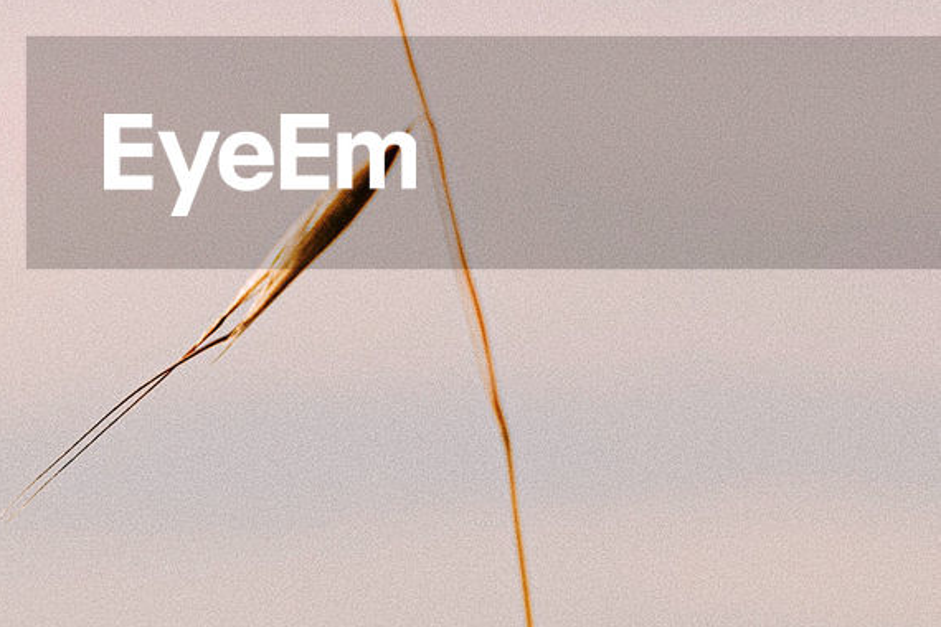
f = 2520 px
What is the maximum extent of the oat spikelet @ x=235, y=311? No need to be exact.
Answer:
Best guess, 2 inches.
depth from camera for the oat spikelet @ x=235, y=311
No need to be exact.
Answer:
The oat spikelet @ x=235, y=311 sits about 8 inches away.
